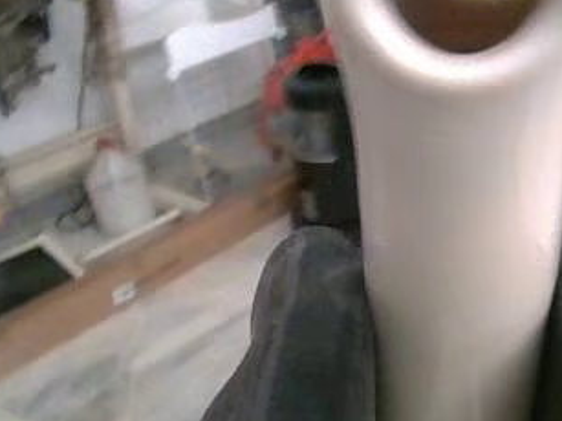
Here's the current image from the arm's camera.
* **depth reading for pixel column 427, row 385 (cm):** 7.9
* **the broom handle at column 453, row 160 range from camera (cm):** 6.4
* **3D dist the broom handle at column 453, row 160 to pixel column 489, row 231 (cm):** 0.8
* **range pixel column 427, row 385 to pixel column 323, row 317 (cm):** 1.4
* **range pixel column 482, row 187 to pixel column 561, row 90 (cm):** 1.1
